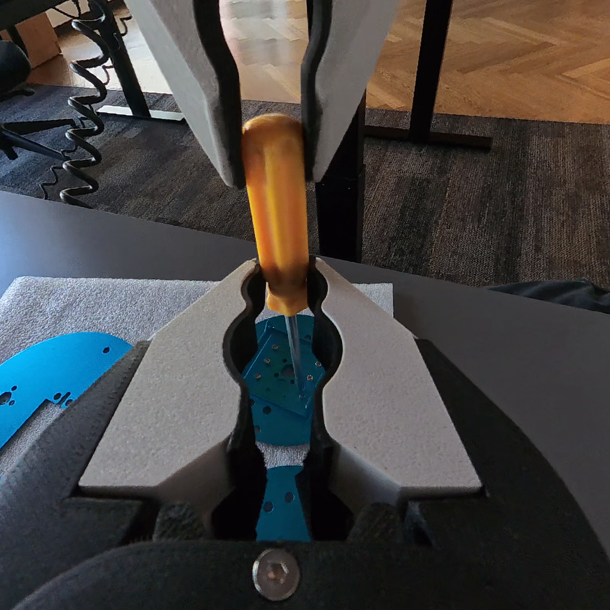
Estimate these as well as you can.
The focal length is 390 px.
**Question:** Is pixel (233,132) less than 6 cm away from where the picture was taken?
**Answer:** no

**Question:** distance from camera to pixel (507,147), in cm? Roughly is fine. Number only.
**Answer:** 159

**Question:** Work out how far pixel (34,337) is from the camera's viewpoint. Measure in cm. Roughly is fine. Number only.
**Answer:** 25

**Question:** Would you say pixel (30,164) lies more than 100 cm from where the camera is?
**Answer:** yes

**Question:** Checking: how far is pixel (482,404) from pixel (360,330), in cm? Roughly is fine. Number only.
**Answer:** 3

